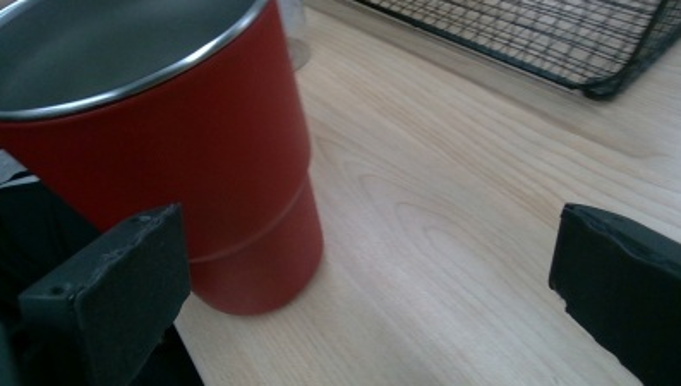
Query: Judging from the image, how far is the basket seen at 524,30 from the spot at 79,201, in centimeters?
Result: 31.9 cm
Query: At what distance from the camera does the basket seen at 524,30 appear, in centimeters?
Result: 29.5 cm
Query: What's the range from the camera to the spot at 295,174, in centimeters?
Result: 14.1 cm
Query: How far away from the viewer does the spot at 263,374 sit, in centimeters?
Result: 16.3 cm
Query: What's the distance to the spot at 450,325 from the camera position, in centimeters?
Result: 16.5 cm
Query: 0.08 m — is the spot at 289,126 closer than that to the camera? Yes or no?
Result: No
